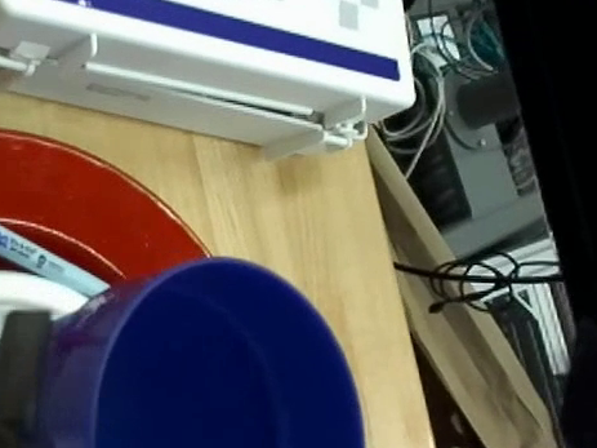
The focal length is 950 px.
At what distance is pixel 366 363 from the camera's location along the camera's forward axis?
502mm

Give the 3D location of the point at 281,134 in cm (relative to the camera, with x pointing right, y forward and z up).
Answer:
(-0.8, 44.9, 4.2)

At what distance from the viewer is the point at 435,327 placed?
1.594 meters

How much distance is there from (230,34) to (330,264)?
6.43 inches

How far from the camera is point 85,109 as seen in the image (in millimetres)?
395

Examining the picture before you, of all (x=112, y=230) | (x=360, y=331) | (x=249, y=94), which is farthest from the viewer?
(x=360, y=331)

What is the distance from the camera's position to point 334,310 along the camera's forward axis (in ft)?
1.614

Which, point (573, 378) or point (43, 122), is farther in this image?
point (43, 122)

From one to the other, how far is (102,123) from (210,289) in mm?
187

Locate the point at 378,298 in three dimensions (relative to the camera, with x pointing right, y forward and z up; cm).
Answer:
(4.1, 51.8, -4.0)

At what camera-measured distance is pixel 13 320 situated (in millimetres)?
143

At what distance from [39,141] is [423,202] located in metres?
1.617

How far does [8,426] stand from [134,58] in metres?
0.249

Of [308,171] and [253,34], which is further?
[308,171]

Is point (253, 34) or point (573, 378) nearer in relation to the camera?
point (573, 378)

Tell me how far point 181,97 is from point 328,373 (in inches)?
6.49

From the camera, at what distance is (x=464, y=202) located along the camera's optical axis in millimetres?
1948

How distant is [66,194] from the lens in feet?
1.170

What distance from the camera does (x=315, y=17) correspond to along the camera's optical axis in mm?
409

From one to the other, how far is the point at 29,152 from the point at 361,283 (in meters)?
0.221

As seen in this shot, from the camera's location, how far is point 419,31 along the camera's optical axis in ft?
6.569

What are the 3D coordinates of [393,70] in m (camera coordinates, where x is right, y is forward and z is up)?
(0.042, 0.443, 0.069)

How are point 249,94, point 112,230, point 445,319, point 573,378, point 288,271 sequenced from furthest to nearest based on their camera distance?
1. point 445,319
2. point 288,271
3. point 249,94
4. point 112,230
5. point 573,378
